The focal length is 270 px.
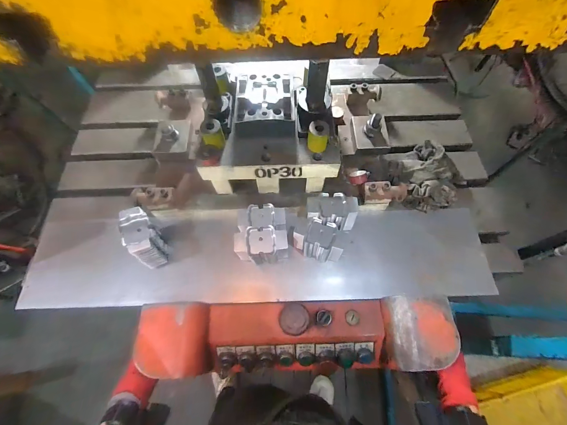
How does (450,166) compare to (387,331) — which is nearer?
(387,331)

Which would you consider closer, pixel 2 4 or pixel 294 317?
pixel 2 4

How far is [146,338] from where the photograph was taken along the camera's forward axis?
49.2 cm

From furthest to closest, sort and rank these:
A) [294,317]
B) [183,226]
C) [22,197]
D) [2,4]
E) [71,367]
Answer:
[22,197] > [71,367] > [183,226] > [294,317] > [2,4]

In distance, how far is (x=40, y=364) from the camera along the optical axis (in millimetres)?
1473

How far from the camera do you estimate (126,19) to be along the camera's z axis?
0.606 feet

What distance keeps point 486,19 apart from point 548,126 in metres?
2.248

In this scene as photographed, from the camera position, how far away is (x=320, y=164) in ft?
1.788

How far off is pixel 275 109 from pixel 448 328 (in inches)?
20.72

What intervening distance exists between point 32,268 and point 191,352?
384mm

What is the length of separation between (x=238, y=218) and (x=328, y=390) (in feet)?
3.067

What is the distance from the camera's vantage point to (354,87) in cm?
72.3

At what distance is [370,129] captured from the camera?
0.633 metres

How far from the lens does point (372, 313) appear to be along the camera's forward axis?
55.4cm

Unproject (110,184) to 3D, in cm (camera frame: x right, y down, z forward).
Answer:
(-44.6, -7.4, 69.7)

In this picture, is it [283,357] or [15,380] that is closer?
[283,357]

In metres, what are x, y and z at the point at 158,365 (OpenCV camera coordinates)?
(-0.224, 0.275, 0.483)

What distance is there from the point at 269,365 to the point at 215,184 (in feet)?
1.291

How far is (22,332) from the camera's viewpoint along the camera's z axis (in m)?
1.426

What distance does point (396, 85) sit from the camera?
0.830 meters

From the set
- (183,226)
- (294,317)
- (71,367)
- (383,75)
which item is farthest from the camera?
(71,367)

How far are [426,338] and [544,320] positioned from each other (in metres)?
1.162

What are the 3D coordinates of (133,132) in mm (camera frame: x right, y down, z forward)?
(-407, -216, 730)
